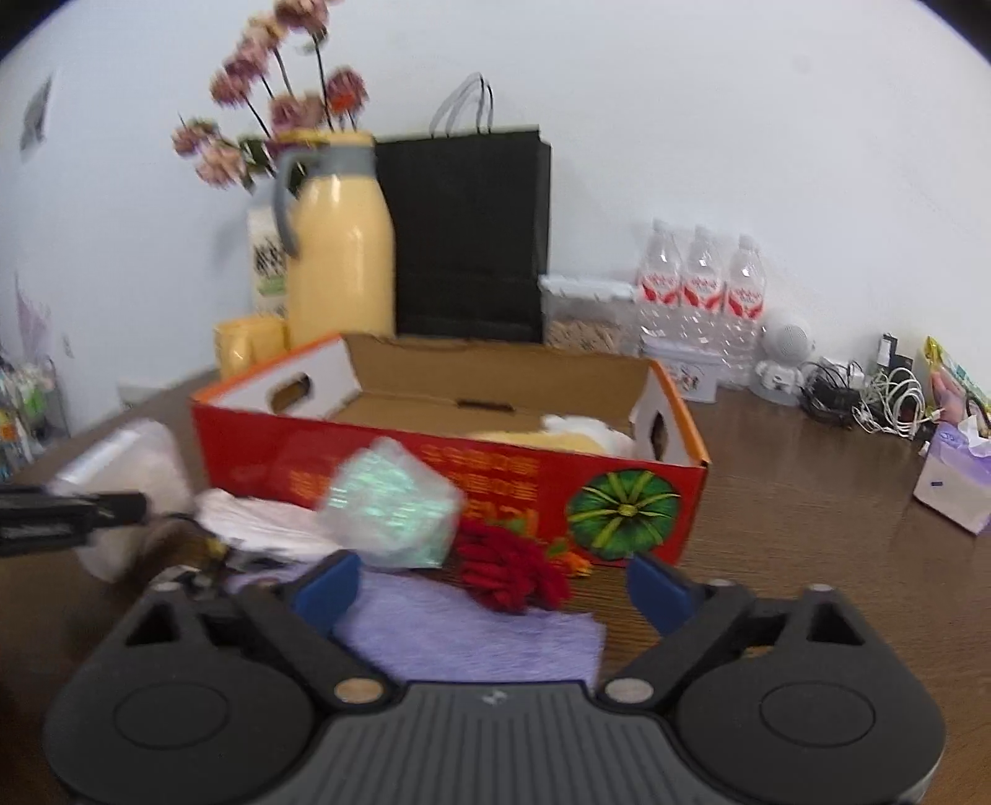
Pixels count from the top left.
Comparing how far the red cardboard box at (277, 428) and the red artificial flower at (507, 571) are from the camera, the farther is the red cardboard box.
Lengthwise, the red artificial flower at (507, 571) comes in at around 5 centimeters.
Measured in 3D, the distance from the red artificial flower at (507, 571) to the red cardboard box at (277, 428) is 16 centimeters.
